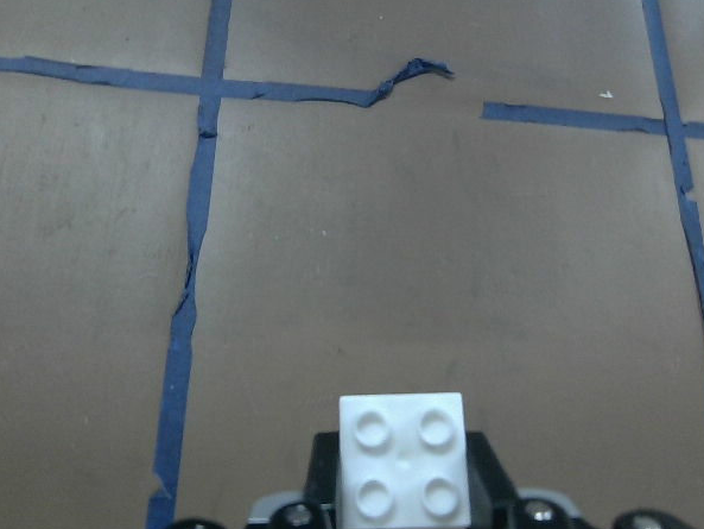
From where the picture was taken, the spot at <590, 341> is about 248 millimeters away.
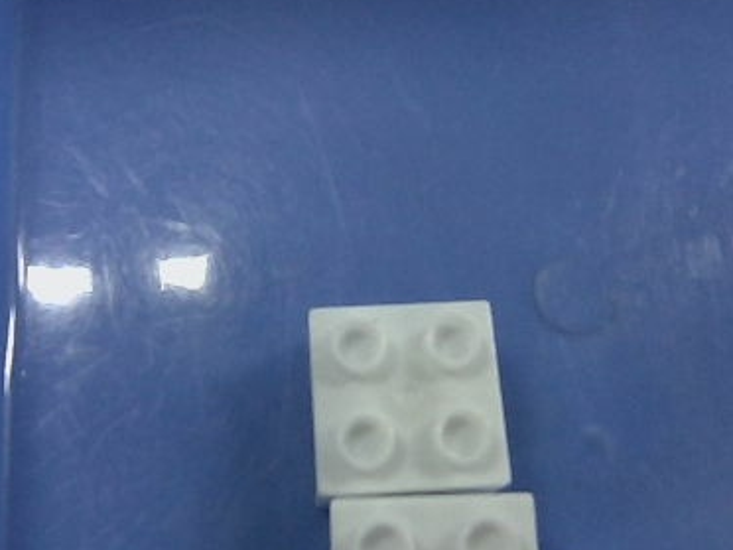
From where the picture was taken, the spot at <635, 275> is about 188 millimeters away.
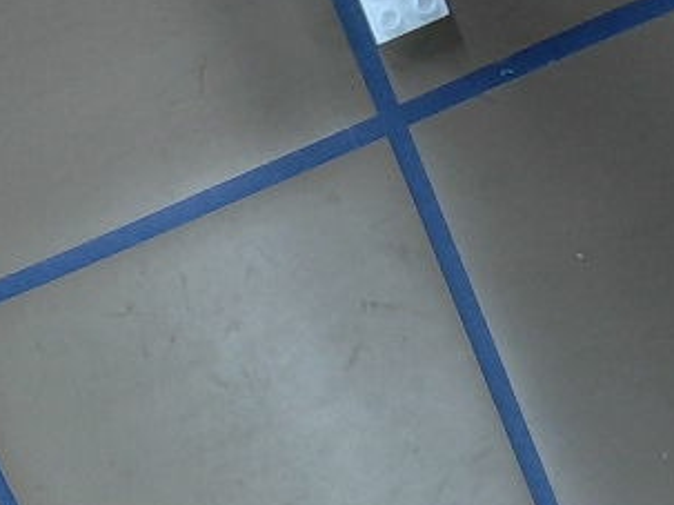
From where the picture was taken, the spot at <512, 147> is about 466 millimeters away.
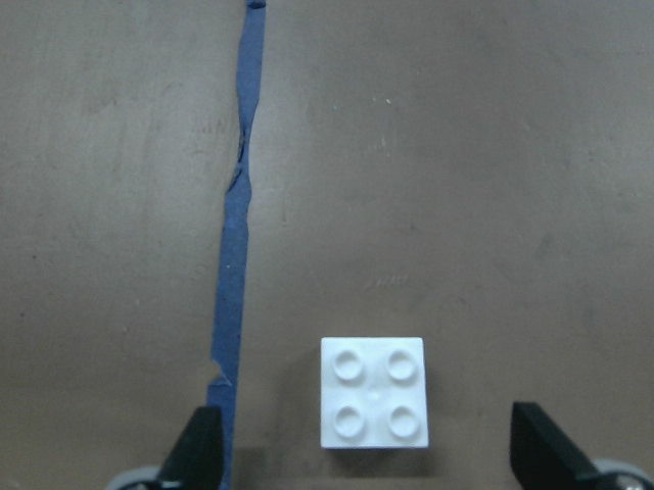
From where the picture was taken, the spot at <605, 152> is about 186 millimeters away.
